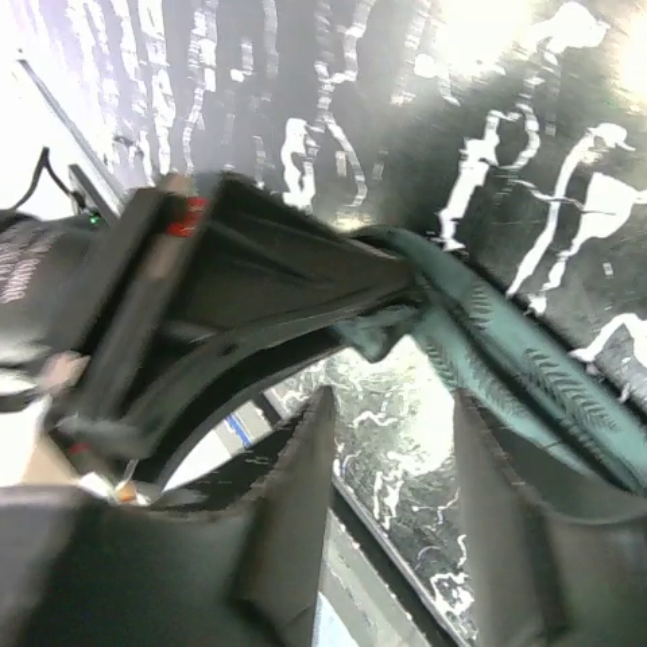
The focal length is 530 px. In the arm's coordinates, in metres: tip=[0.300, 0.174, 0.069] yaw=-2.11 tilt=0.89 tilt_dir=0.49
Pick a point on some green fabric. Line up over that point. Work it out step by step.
Green fabric: pixel (484, 349)
Spot straight below the gripper: (519, 330)
Offset right in the picture ≈ -0.014 m
Offset up in the picture ≈ -0.013 m
Picture right, in the arm's axes = (cos(yaw), sin(yaw)) = (cos(-2.11), sin(-2.11)) = (-0.513, -0.858)
Picture up, in the arm's axes = (-sin(yaw), cos(yaw)) = (0.858, -0.513)
Move = offset right · picture right + offset up · picture up = -0.014 · (-0.513, -0.858) + (-0.013) · (0.858, -0.513) = (-0.004, 0.019) m
Target = tip + move = (0.300, 0.174) + (-0.004, 0.019) = (0.296, 0.193) m
Distance to move = √((-0.004)² + 0.019²) = 0.019 m
Already lined up (within 0.02 m)? 0.019 < 0.02, so yes
